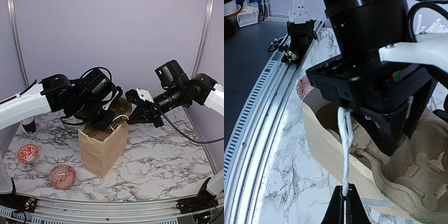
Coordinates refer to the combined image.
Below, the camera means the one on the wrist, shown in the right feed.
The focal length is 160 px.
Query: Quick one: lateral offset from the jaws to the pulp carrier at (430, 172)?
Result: right by 9.8 centimeters
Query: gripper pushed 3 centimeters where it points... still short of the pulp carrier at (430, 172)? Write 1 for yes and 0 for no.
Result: 1
